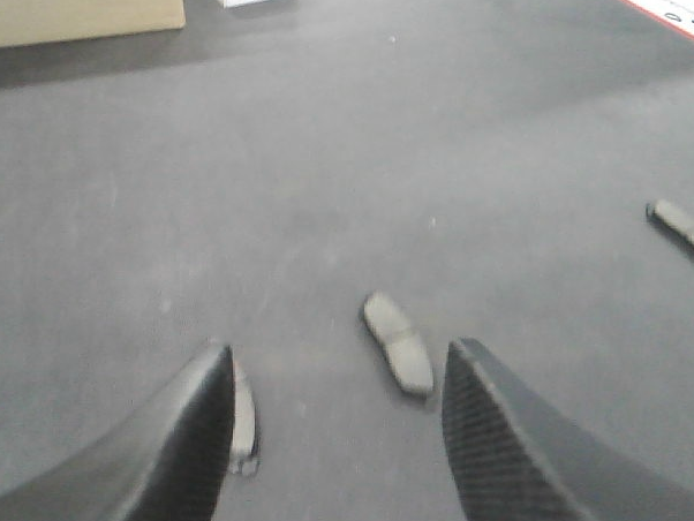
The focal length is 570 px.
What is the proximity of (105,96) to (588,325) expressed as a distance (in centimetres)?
64.4

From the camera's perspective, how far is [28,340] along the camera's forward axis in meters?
0.477

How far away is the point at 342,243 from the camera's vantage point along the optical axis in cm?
57.0

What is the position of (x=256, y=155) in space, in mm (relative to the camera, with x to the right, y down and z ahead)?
(-108, -125, 668)

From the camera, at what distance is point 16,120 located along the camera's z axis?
700mm

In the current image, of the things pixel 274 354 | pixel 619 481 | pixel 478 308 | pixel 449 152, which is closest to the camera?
pixel 619 481

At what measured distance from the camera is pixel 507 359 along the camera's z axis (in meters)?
0.485

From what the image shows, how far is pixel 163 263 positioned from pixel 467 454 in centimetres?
47.8

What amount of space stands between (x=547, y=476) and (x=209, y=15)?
0.988 metres

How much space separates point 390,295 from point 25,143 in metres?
0.474

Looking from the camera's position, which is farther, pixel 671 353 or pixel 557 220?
pixel 557 220

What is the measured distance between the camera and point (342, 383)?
46.2 centimetres

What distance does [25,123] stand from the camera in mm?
695

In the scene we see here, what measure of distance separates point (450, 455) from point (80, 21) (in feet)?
2.976

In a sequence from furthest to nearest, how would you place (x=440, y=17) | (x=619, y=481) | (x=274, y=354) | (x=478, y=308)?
(x=440, y=17) > (x=478, y=308) > (x=274, y=354) > (x=619, y=481)

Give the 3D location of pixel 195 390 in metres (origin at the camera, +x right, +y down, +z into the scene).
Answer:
(-0.027, 0.023, 0.102)

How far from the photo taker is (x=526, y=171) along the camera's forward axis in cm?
66.6

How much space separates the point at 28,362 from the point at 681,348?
0.546m

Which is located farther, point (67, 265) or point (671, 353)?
point (67, 265)

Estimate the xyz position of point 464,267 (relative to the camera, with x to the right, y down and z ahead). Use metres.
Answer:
(0.113, 0.007, 0.554)

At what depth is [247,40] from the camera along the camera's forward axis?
2.858 ft

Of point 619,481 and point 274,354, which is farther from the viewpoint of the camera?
point 274,354

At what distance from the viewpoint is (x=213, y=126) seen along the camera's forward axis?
2.316 ft
